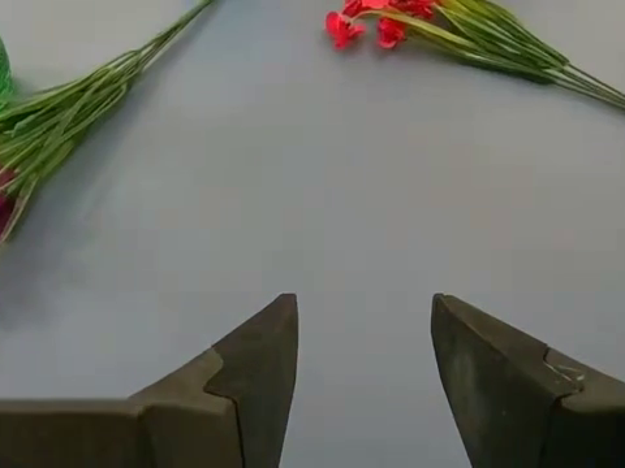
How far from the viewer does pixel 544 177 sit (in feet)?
0.955

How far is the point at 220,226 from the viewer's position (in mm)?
263

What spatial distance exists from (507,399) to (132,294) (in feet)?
0.725

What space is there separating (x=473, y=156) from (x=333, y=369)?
0.177 metres

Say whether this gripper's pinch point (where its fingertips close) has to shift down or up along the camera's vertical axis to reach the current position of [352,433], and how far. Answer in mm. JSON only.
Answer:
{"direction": "down", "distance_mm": 84}

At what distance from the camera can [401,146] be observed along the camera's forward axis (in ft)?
0.969

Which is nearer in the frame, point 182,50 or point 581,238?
point 581,238

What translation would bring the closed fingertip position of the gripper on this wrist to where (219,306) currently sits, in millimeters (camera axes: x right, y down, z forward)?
(-67, 21, 134)

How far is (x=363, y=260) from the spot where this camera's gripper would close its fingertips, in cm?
15.0

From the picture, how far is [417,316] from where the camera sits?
0.804ft

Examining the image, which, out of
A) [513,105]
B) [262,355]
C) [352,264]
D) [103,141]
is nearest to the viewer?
[262,355]

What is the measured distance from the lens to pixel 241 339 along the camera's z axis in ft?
0.257

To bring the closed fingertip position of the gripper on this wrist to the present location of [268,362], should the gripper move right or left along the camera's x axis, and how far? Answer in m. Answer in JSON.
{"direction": "left", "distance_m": 0.022}

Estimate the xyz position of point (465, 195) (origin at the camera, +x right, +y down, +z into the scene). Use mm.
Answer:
(103, -26, 281)

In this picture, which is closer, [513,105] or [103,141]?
[103,141]

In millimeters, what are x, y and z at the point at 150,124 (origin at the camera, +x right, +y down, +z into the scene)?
(-111, -75, 293)

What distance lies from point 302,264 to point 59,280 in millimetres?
140

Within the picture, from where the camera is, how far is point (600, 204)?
28.4cm

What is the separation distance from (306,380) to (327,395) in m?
0.014

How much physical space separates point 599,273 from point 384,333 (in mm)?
148

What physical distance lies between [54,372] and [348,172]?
0.674ft

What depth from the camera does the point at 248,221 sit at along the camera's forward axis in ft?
0.871

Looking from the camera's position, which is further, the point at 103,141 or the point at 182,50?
the point at 182,50

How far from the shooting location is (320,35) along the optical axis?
0.337 meters

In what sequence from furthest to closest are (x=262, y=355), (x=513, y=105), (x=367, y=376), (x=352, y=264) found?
1. (x=513, y=105)
2. (x=352, y=264)
3. (x=367, y=376)
4. (x=262, y=355)

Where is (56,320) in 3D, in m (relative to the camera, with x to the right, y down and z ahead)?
(-0.140, 0.048, 0.235)

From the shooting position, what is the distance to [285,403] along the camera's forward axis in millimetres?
90
